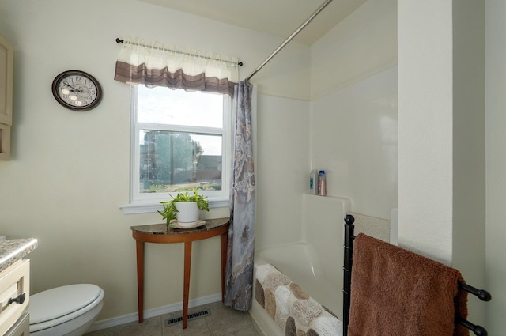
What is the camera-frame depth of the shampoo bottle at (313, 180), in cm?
234.0
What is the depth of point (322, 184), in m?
2.217
